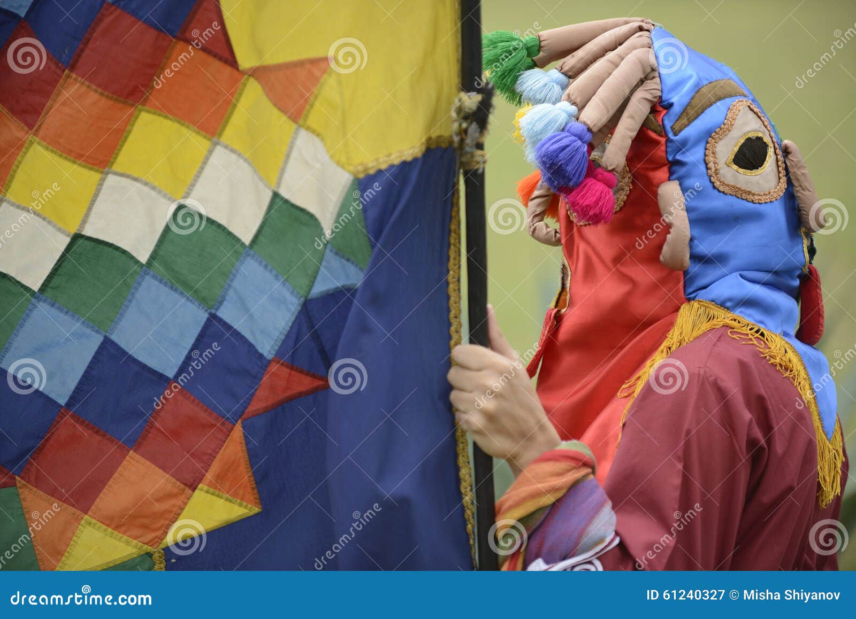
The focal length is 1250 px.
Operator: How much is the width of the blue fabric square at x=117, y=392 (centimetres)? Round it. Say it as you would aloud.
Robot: nine centimetres
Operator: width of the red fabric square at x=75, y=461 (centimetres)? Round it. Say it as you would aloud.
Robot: eight centimetres
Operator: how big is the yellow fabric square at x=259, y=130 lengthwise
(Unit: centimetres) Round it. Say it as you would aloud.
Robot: nine centimetres
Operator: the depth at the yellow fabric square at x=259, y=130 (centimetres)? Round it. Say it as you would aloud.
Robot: one hundred ten centimetres
